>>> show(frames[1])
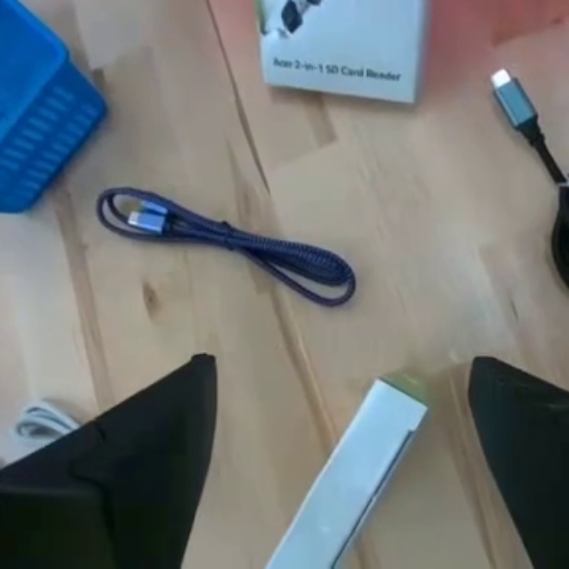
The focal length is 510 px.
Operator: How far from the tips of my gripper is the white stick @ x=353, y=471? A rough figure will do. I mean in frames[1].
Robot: 35 millimeters.
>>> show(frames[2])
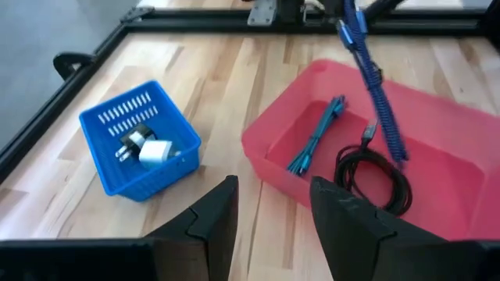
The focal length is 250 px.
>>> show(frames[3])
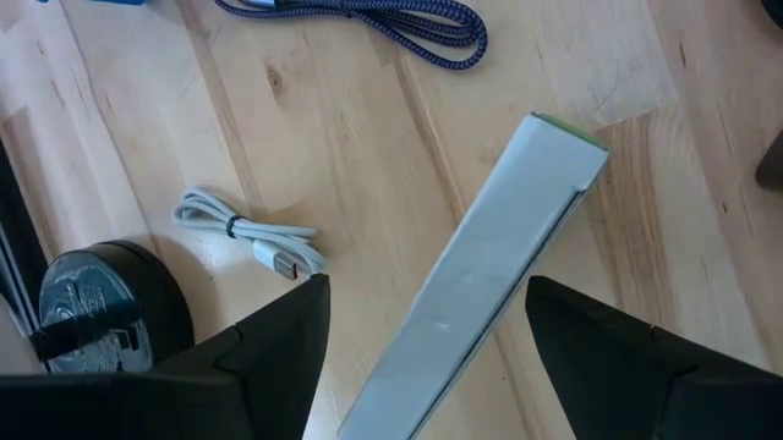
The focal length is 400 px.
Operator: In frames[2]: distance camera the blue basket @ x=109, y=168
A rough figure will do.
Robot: 303 millimeters.
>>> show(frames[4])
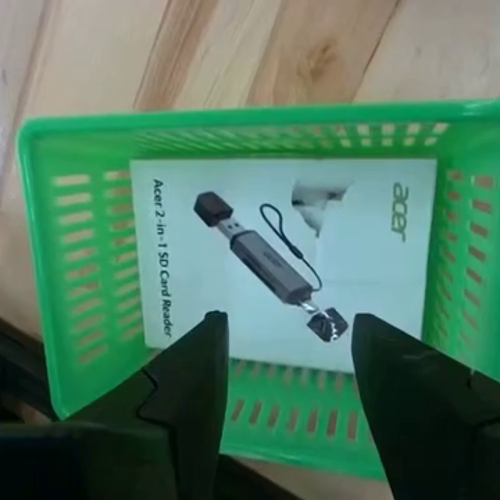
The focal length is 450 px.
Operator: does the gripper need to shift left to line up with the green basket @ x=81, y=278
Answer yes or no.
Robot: Yes.
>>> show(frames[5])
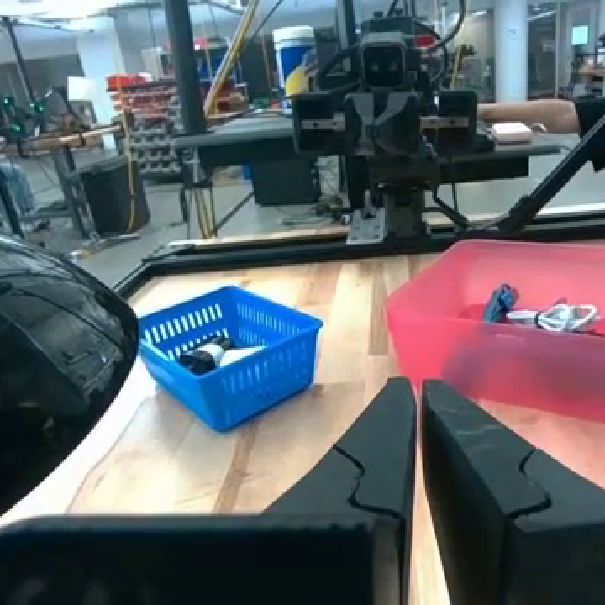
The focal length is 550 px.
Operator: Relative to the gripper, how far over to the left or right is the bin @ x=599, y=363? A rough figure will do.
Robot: 154 millimeters to the right.
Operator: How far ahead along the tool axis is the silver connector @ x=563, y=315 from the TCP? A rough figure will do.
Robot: 369 millimeters.
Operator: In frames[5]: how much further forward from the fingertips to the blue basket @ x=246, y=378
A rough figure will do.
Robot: 301 millimeters.
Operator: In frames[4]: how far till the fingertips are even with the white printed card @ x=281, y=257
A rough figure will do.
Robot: 64 millimeters.
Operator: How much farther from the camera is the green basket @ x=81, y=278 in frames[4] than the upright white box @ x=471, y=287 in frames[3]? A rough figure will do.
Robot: 94 millimeters.
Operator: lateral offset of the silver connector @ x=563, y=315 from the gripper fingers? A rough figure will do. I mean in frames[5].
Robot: 168 millimeters to the right.
